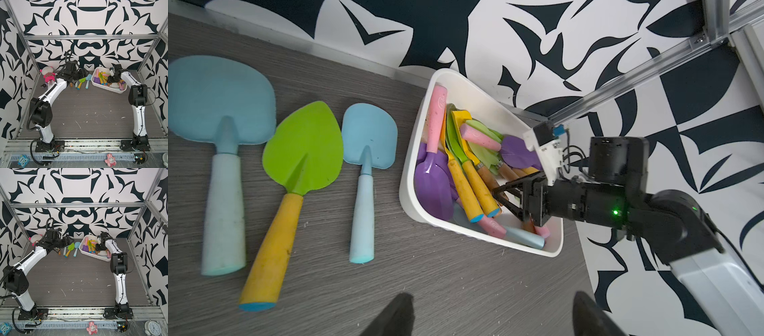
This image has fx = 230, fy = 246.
the yellow handle seen at (275, 257) left/right from fingers (centimetres; count right as positive): -20
the storage box seen at (410, 180) left/right from fingers (centimetres; count right as positive): -9
end effector to the yellow handle seen at (275, 257) axial (centimetres): 9
the storage box seen at (410, 180) camera range (centimetres): 28
